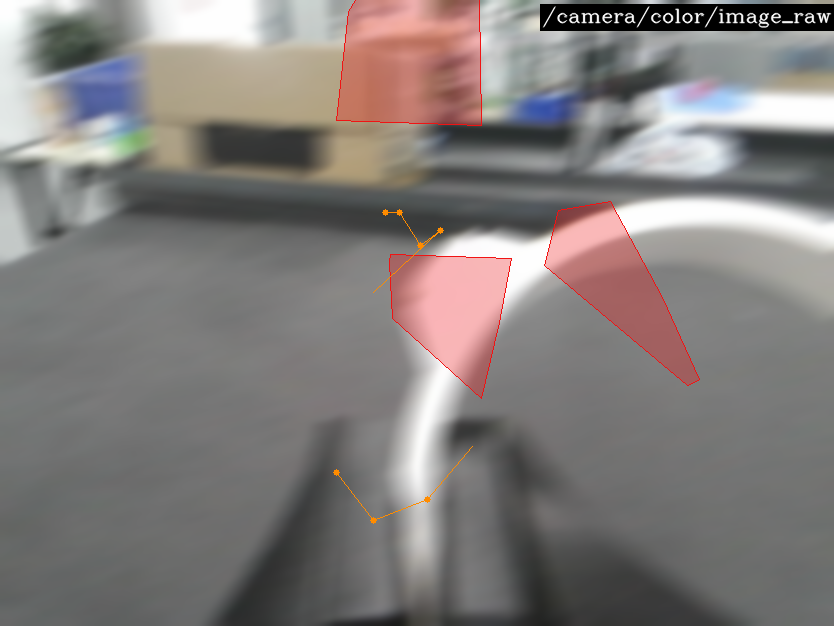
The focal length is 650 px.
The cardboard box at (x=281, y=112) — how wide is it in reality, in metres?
0.2
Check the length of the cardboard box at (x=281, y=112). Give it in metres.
0.5
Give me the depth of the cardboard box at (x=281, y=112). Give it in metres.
1.1
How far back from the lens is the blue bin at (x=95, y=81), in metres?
1.8
